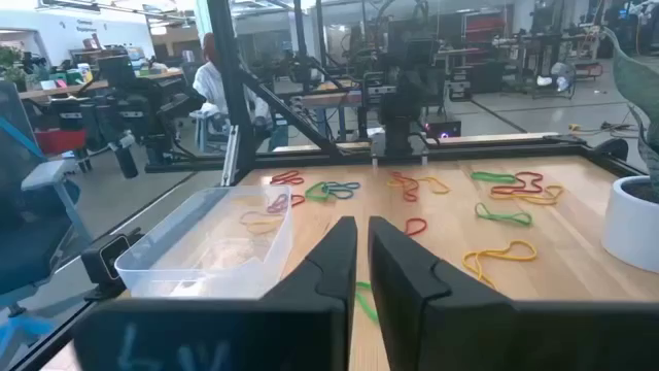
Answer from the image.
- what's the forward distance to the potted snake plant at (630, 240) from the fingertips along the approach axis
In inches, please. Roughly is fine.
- 8 inches in the pointing direction.
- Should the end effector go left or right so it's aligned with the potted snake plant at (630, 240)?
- That's right.
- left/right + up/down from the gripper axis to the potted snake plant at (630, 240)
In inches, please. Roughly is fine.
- Move 12 inches to the right and 5 inches down.
